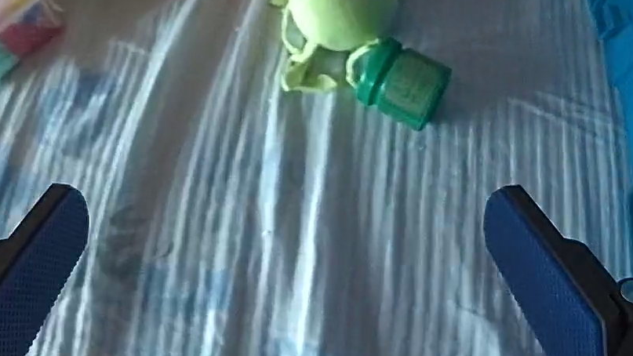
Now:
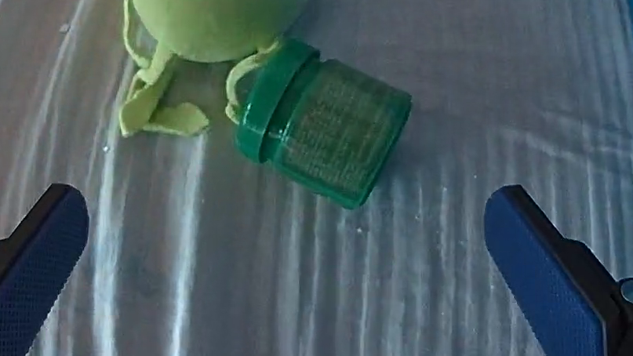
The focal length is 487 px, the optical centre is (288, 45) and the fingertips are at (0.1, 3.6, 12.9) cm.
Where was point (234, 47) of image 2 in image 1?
[354, 42]
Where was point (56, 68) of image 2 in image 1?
[235, 53]
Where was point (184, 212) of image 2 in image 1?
[320, 134]
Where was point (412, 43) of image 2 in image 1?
[454, 44]
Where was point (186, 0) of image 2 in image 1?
[327, 16]
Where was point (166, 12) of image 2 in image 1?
[315, 22]
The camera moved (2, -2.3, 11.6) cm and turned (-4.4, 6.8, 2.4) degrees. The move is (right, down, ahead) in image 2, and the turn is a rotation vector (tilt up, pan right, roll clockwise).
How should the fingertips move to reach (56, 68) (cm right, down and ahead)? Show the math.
Match in image 1: (235, 53)
Lens distortion: too large to triangulate
Estimated depth ~ 16.5 cm
Right of the camera ~ -8.6 cm
Down from the camera ~ 0.9 cm
Offset = (right, down, depth) - fingertips = (-8.6, 0.9, 16.5) - (0.1, 3.6, 12.9) = (-8.7, -2.7, 3.6) cm
Between the fingers? no
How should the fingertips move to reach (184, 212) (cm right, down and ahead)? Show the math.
Match in image 1: (320, 134)
Lens distortion: small
With the camera's turn undone = (320, 134) rotated by (4.4, -6.8, -2.4) degrees = (265, 96)
Parallax in y = 96 - 212 = -116 px
Pixels from centre = 96 - 45 = 51 px
Depth = (focal length * move down - pixels from centre * move ahead) / parallax = (487 * (-2.3) - 51 * 11.6) / (-116) = (-1120.1 - 591.6) / (-116) = -1711.7 / (-116) = 14.8 cm
Right of the camera ~ -3.3 cm
Down from the camera ~ 5.4 cm
Offset = (right, down, depth) - fingertips = (-3.3, 5.4, 14.8) - (0.1, 3.6, 12.9) = (-3.4, 1.8, 1.9) cm
Between the fingers? no
